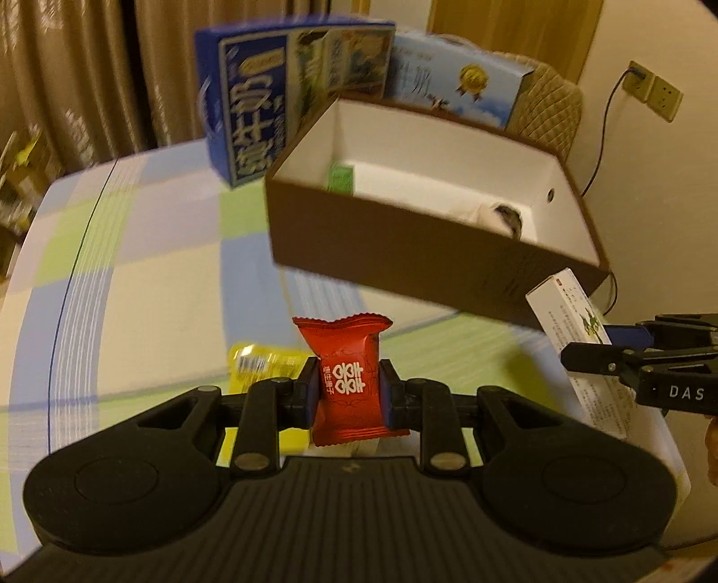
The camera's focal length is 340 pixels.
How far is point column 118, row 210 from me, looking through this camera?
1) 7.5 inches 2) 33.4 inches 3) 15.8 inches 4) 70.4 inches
3

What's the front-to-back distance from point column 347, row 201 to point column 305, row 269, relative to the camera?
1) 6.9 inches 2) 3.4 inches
2

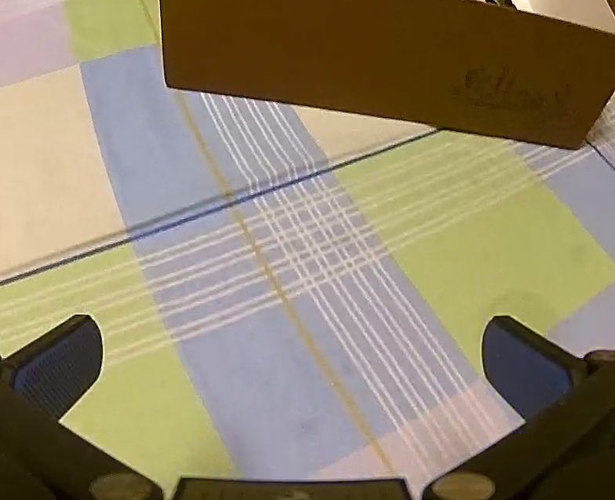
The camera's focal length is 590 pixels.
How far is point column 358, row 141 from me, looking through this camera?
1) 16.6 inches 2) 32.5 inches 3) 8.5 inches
1

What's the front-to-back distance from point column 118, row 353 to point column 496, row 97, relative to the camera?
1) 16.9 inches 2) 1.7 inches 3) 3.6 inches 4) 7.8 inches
3

